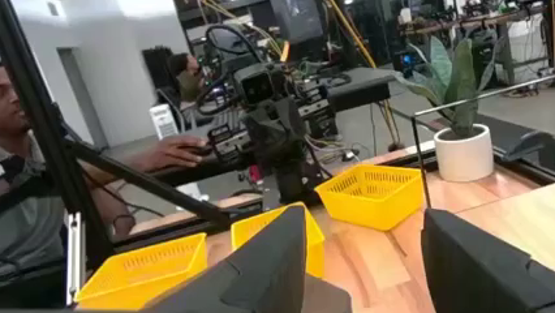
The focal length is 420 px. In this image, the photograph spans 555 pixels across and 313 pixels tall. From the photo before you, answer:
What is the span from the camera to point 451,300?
0.275 feet

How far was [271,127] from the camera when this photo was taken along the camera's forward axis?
0.59 m

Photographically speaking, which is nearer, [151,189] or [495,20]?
[151,189]

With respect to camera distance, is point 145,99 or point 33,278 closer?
point 33,278

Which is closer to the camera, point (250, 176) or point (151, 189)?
point (151, 189)

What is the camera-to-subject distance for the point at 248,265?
0.07 metres

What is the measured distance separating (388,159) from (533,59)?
343.7 cm

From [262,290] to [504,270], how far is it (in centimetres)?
4.0

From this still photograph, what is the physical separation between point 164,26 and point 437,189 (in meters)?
4.60

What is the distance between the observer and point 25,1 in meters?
4.61

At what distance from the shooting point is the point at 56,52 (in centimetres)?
475.6

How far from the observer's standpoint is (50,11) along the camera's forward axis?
4727 mm

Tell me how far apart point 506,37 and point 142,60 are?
12.321 ft

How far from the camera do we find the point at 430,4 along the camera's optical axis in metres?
4.18

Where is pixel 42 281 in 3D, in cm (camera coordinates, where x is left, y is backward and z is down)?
(40.0, -78.2, 21.3)

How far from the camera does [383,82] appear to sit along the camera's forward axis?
3.701 ft

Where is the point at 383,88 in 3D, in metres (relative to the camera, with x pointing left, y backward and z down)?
(-0.293, -1.133, -0.188)
